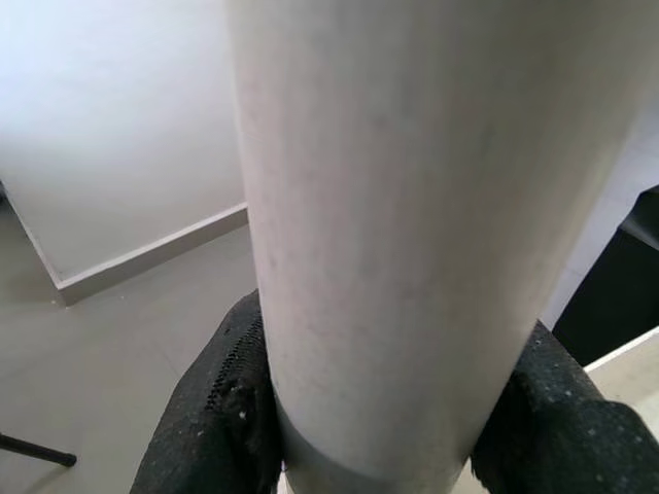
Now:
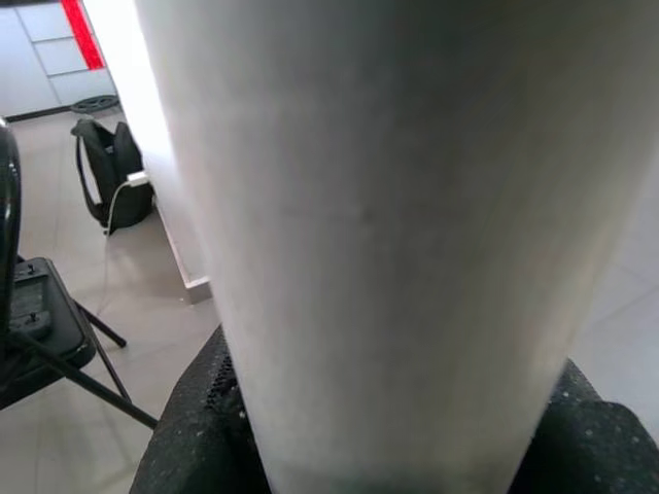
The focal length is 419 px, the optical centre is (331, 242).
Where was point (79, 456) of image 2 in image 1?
out of view
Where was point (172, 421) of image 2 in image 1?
on the gripper
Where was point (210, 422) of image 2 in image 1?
on the gripper
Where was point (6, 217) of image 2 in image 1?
out of view
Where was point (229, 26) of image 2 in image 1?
out of view
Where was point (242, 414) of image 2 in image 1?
on the gripper
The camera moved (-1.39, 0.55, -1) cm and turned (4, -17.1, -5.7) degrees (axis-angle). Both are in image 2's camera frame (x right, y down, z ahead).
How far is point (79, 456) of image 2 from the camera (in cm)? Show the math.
Same point in image 1: out of view, so can't triangulate
Depth ~ 90.9 cm
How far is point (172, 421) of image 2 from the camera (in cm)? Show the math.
Same point in image 1: it moves with the camera, so can't triangulate
Depth ~ 6.5 cm
